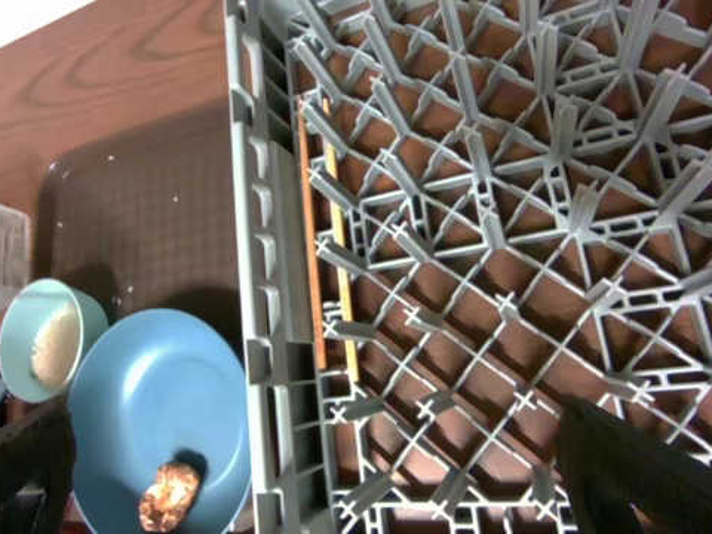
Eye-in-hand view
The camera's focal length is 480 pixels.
(1) Please identify which of point (660, 413) and point (454, 224) is nearest the camera.
A: point (454, 224) B: point (660, 413)
Solution: B
(2) quick q: point (660, 499) farther from cam than point (665, 111)?
A: Yes B: No
Solution: B
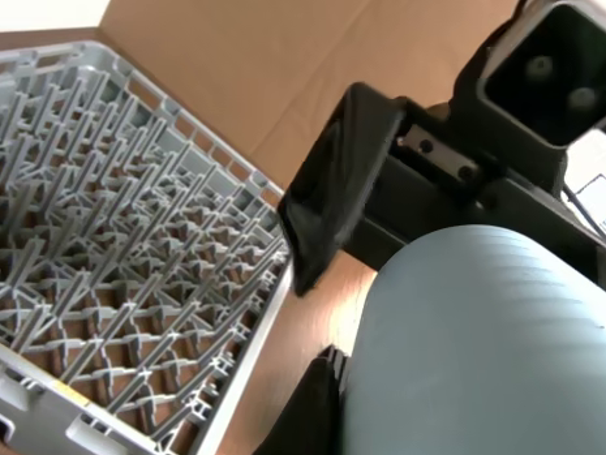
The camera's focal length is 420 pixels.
(3) Please identify which of point (210, 164) and point (160, 299) is nearest the camera.
A: point (210, 164) B: point (160, 299)
Solution: B
(4) quick q: point (51, 78) farther from cam than point (98, 37)?
A: No B: Yes
Solution: A
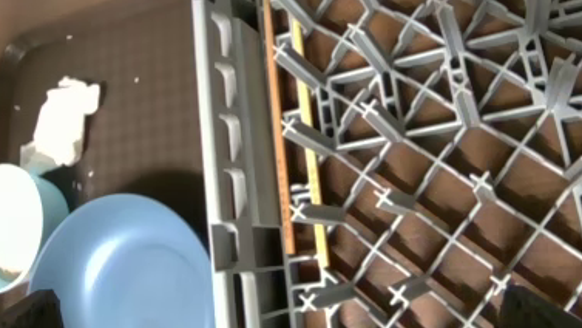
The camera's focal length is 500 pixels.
(5) Please identify which of point (436, 324) and point (269, 59) is nearest the camera.
A: point (436, 324) B: point (269, 59)
Solution: A
